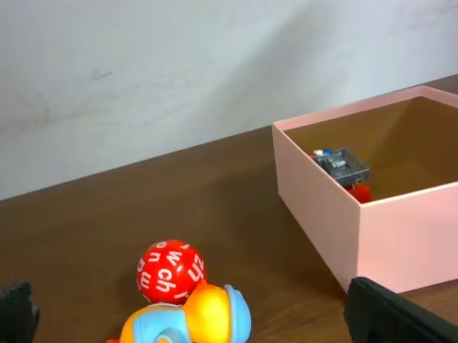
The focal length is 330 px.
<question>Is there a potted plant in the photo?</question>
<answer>No, there isn't.</answer>
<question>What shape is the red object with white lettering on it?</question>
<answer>Round, like a sphere.</answer>
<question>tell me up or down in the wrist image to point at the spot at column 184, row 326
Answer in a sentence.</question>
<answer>To point straight at the spot at column 184, row 326, the robot's hand shifts in its camera picture down.</answer>
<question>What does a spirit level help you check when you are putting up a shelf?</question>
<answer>It helps you check that the shelf is perfectly horizontal.</answer>
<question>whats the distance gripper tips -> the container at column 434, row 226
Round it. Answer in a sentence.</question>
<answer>From the end effector fingertips to the container at column 434, row 226 it is 0.22 m.</answer>
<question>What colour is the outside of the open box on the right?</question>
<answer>The outside of the box is pink.</answer>
